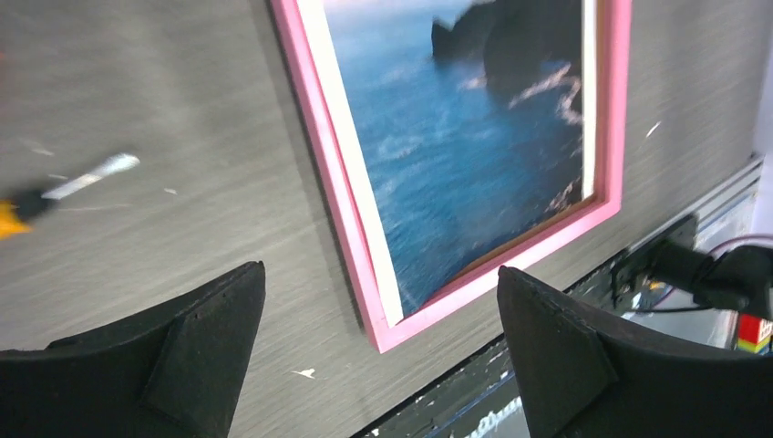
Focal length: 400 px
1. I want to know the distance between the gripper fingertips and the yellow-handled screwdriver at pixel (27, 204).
20.5 cm
